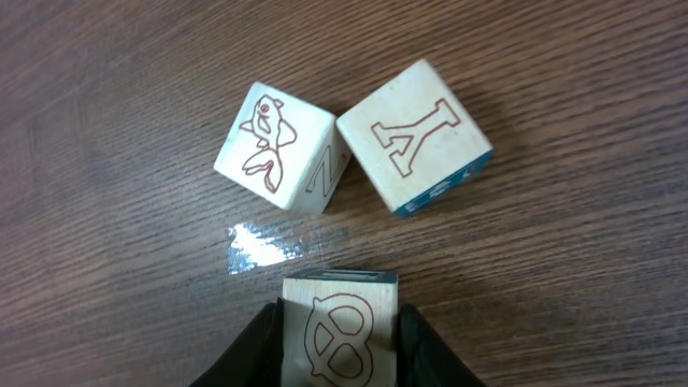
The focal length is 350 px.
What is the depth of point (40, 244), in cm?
16.8
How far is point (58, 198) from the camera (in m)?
0.167
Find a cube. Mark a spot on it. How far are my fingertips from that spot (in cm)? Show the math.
Where the fingertips would meet: at (339, 320), depth ≈ 9.5 cm
Cube: at (416, 140), depth ≈ 9.0 cm
Ahead = object depth - fingertip depth = 9.0 - 9.5 = -0.5 cm
Right of the fingertips ≈ 2.0 cm
Down from the fingertips ≈ -4.8 cm
Total distance = sqrt(ahead^2 + right^2 + down^2) = sqrt((-0.5)^2 + 2.0^2 + (-4.8)^2) = 5.2 cm
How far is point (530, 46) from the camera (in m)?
0.112
